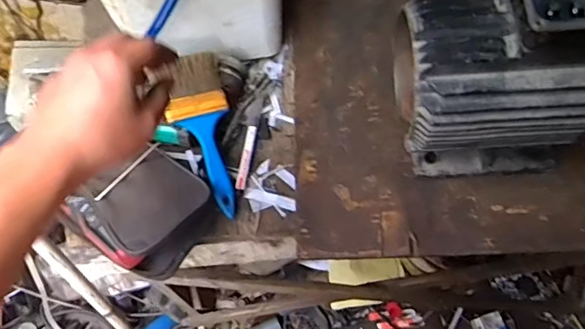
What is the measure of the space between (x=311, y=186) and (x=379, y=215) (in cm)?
8.6

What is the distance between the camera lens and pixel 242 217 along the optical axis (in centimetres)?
59.1

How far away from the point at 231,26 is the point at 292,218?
0.236m

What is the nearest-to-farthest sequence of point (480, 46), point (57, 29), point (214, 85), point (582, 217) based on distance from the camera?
point (480, 46) < point (582, 217) < point (214, 85) < point (57, 29)

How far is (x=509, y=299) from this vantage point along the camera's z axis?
3.419 feet

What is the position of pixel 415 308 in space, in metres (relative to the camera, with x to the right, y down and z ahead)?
(0.261, 0.304, 1.082)

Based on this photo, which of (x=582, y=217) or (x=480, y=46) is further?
(x=582, y=217)

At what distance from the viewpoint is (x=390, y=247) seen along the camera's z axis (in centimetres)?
55.4

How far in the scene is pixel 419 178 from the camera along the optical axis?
22.71 inches

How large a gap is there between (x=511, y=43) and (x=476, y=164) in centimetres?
14.6

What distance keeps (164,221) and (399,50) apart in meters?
0.325

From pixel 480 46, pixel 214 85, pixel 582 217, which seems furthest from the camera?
pixel 214 85

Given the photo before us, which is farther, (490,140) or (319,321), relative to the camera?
(319,321)

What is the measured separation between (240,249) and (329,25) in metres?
0.306

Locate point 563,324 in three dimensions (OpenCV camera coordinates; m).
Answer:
(0.519, 0.306, 0.978)

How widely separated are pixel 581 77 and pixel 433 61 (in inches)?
5.02

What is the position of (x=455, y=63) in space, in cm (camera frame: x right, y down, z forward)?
(15.1, -9.4, 47.4)

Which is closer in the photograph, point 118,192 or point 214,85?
point 118,192

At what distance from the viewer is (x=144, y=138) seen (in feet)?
1.211

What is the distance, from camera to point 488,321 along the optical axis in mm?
1025

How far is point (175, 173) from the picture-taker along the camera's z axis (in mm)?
567

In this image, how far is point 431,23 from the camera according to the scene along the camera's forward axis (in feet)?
1.561

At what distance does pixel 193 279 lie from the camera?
731mm
